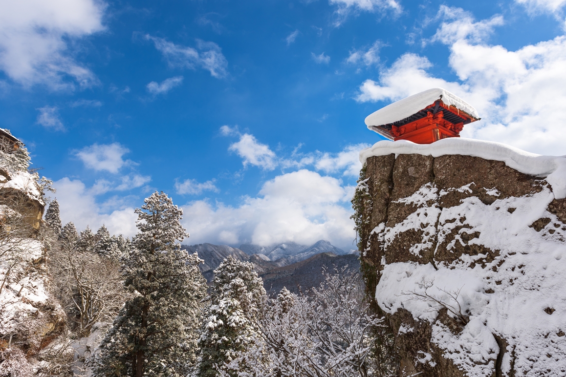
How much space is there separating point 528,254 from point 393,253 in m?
3.23

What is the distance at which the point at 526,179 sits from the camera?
20.5 feet

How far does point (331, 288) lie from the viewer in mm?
10391

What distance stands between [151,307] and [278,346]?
31.0 ft

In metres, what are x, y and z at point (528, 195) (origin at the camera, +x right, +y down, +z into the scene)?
(5.40, 0.15, 6.13)

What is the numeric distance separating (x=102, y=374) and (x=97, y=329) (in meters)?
10.5

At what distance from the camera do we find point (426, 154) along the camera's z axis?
843 centimetres

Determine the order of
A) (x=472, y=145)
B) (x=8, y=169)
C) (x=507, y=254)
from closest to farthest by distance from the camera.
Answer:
(x=507, y=254) < (x=472, y=145) < (x=8, y=169)

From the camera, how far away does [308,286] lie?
2477 inches

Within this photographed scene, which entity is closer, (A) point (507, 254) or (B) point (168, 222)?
(A) point (507, 254)

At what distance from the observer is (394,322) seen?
748 cm

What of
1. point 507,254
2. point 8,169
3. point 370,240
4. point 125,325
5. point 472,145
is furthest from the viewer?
point 8,169

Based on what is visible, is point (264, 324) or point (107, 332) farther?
point (107, 332)

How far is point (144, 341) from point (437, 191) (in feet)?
46.8

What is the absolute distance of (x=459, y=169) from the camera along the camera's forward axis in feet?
24.7

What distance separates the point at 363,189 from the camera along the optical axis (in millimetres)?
10136

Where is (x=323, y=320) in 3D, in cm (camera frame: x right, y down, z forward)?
(122, 394, 830)

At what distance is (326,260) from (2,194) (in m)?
65.3

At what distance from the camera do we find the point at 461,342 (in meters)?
5.89

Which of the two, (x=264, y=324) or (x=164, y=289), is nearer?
(x=264, y=324)

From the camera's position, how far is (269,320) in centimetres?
706

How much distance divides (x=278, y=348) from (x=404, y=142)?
23.1ft

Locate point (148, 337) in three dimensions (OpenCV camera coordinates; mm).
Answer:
(-6442, 7181, 13394)
